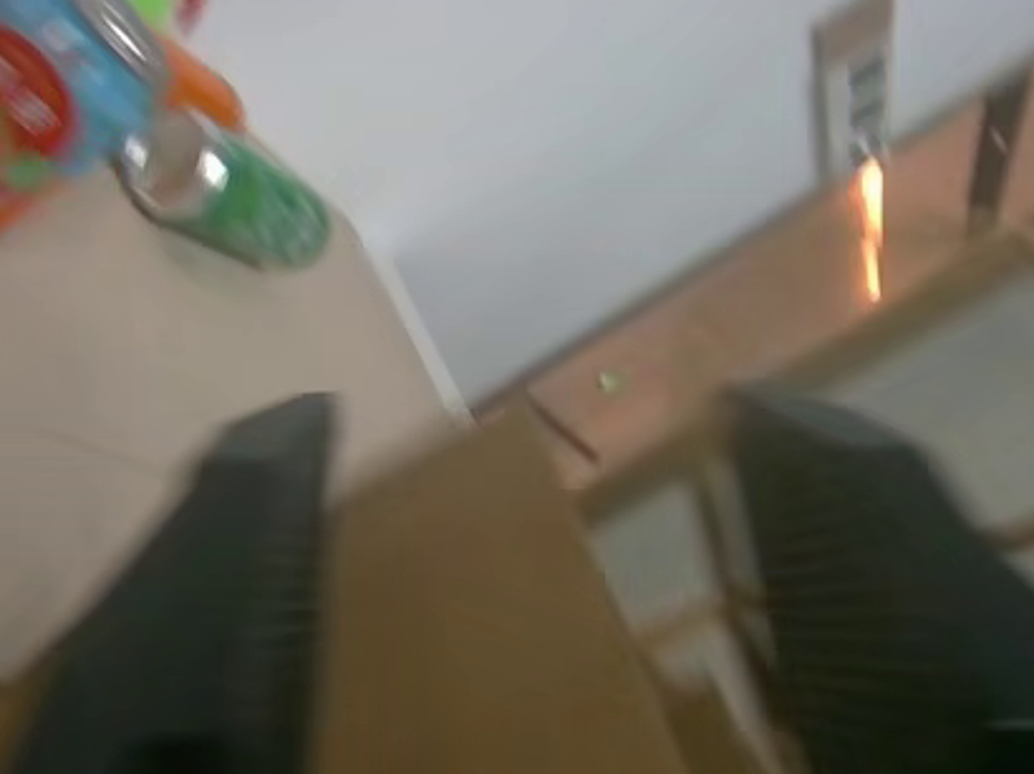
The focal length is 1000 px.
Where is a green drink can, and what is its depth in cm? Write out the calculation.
Position in the image: (200, 180)
Edge pixels: (203, 242), (248, 140)
Size in the image = sqrt((248 - 203)^2 + (242 - 140)^2) = 111 px
Real size ≈ 5.8 cm
Depth = focal length * real size / size in the image = 1000 * 5.8 / 111 = 52.3 cm
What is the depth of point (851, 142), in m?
1.256
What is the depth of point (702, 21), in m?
0.925
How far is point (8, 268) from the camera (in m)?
0.354
